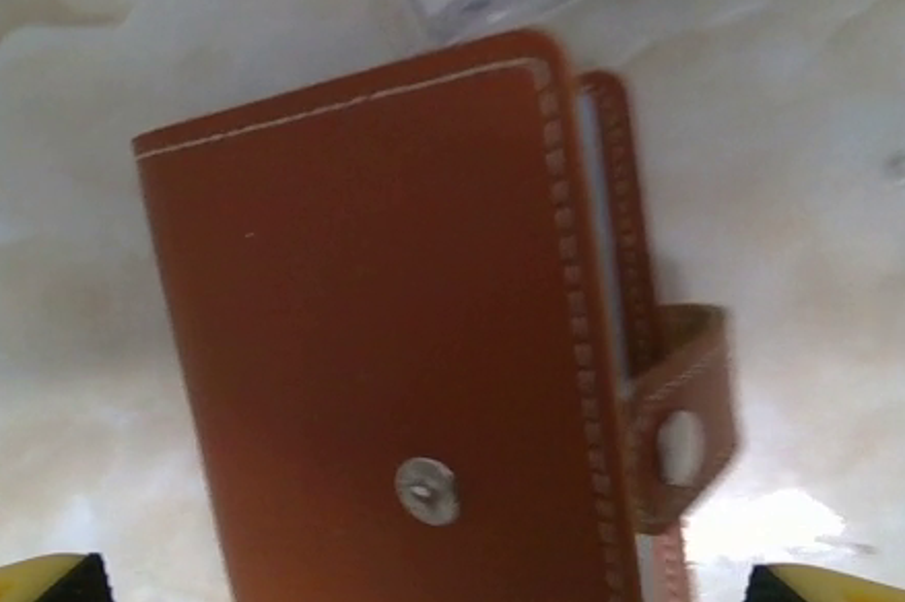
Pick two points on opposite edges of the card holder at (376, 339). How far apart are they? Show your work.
Actual size: about 8.0 cm
Edges: (212, 496), (728, 380)
Size in pixels = sqrt((728 - 212)^2 + (496 - 380)^2) = 529 px
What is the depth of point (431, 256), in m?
0.093
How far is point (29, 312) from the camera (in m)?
0.140
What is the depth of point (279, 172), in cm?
10.2
